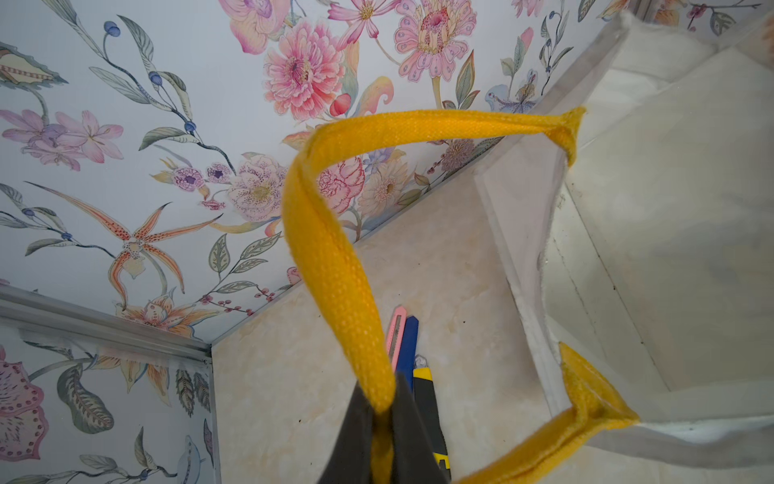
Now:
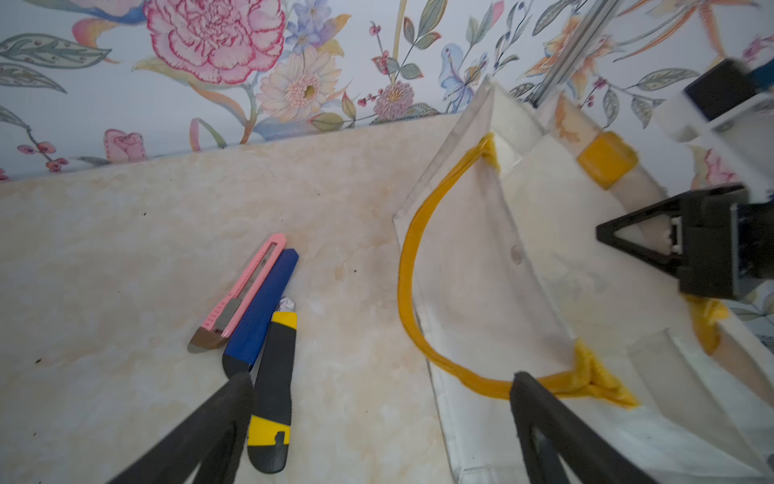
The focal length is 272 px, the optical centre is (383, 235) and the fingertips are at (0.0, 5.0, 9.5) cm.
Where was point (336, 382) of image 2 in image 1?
[473, 418]
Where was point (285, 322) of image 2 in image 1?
[423, 376]
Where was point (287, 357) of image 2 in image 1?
[431, 402]
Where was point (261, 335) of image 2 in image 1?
[410, 389]
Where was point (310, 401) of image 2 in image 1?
[457, 435]
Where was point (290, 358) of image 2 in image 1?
[433, 403]
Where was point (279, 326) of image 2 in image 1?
[420, 380]
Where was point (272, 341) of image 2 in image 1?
[418, 393]
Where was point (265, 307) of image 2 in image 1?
[407, 366]
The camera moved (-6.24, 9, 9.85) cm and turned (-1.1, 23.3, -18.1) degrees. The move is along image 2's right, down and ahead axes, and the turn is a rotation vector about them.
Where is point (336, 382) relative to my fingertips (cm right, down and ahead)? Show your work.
In image 1: (473, 418)
Lens distortion: small, but non-square pixels can throw off triangulation
Depth by eye ≈ 30.9 cm
Right of the camera ≈ -5.3 cm
Down from the camera ≈ 15.7 cm
From the fingertips = (right, down, depth) - fingertips = (-5.3, 15.7, 30.9) - (0.0, 5.0, 9.5) = (-5.3, 10.7, 21.4) cm
Between the fingers? no
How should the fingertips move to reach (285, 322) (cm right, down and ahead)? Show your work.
In image 1: (423, 376)
Lens distortion: small, but non-square pixels can throw off triangulation
Depth by eye ≈ 32.0 cm
Right of the camera ≈ -11.5 cm
Down from the camera ≈ 9.6 cm
From the fingertips = (right, down, depth) - fingertips = (-11.5, 9.6, 32.0) - (0.0, 5.0, 9.5) = (-11.5, 4.6, 22.5) cm
Between the fingers? no
